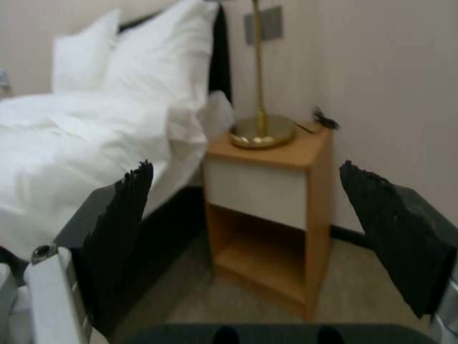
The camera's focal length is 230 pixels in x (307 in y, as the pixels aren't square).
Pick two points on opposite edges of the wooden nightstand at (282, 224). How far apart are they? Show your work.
Actual size ≈ 46.0 cm
Edges: (207, 225), (329, 224)
Size in pixels = √((329 - 207)² + (225 - 224)²) = 122 px
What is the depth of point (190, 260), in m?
1.083
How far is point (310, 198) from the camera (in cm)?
65.1
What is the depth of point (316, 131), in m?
0.780
